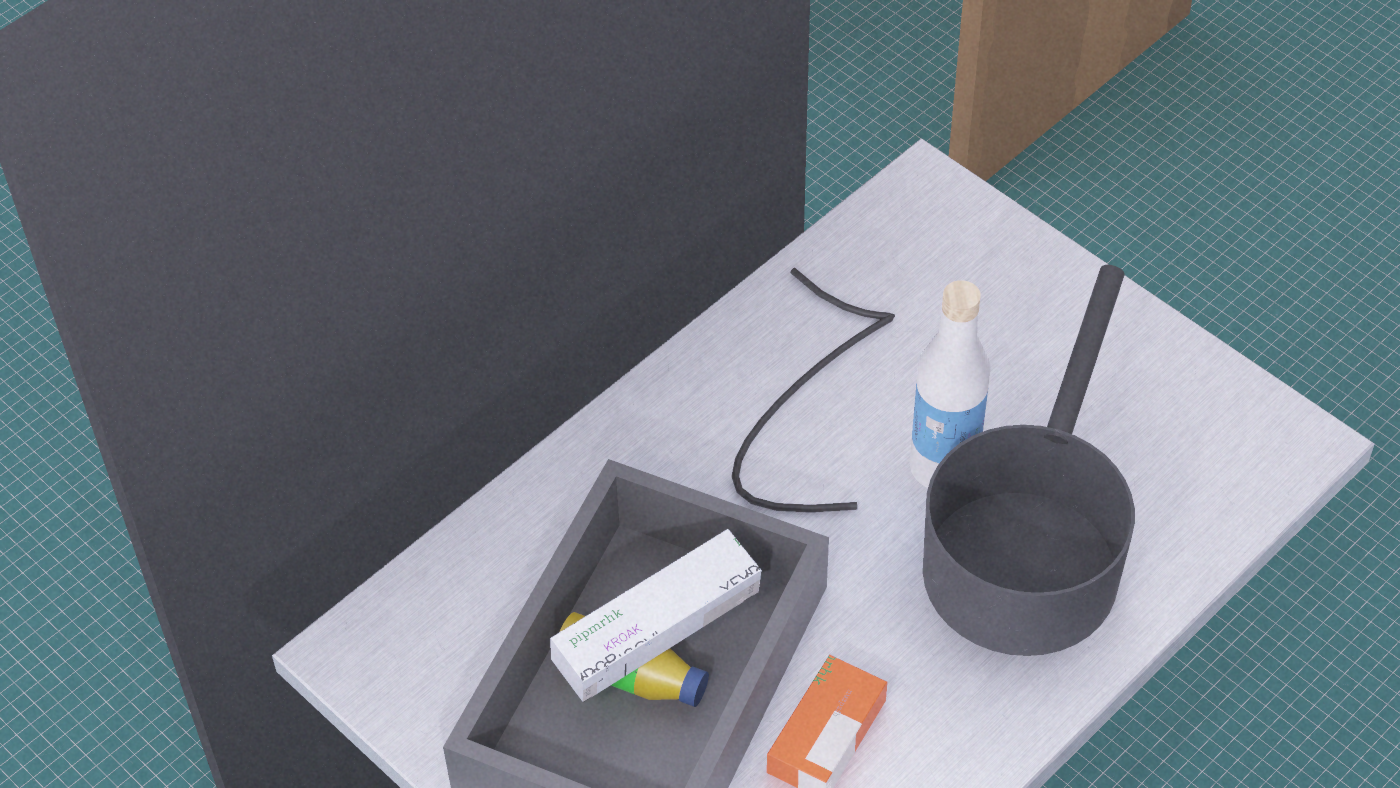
(1) depth of the box located at [827, 726]
1: 1.29 meters 2: 3.13 meters 3: 2.00 meters
Solution: 3
(2) Estimate depth: the bottle located at [949, 383].
1: 1.00 meters 2: 2.06 meters 3: 4.26 meters
Solution: 2
(3) Tell me how far it is between the box located at [827, 726] and the point at [408, 75].
1: 1.15 meters 2: 0.62 meters 3: 3.94 meters 4: 2.13 meters
Solution: 2
(4) which one closer to camera, the point at [834, 676] or the point at [973, 241]?
1: the point at [973, 241] 2: the point at [834, 676]
Solution: 2
